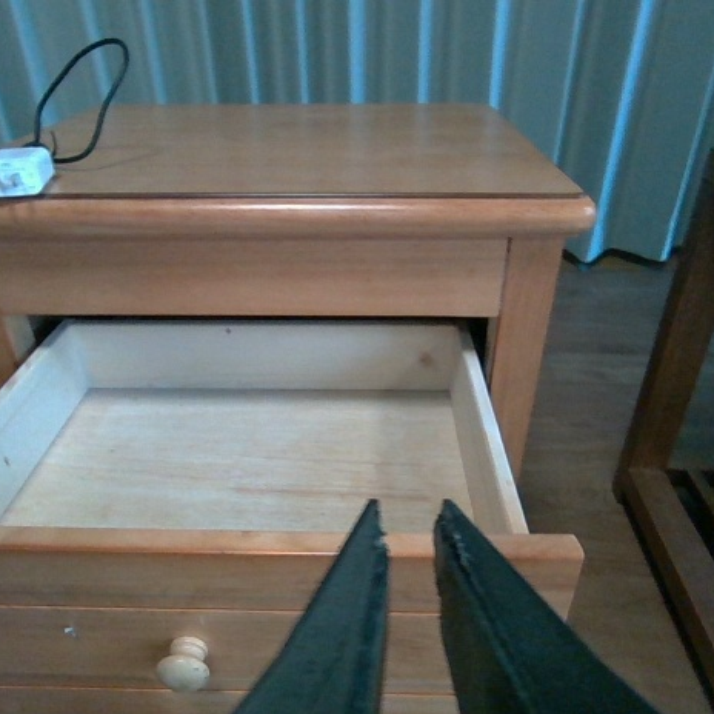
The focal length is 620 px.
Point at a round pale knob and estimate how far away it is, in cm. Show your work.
Position in the image: (182, 670)
Edge pixels: (157, 664), (205, 664)
Apparent size = 205 - 157 = 48 px
Actual size: about 2.3 cm
Distance = focal length * actual size / apparent size = 620 * 2.3 / 48 = 29.7 cm
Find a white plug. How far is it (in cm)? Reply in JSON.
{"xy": [11, 173], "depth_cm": 39.0}
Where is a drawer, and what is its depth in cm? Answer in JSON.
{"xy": [165, 480], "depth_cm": 45.7}
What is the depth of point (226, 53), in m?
1.32
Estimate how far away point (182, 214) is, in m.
0.40
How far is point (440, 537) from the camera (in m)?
0.09
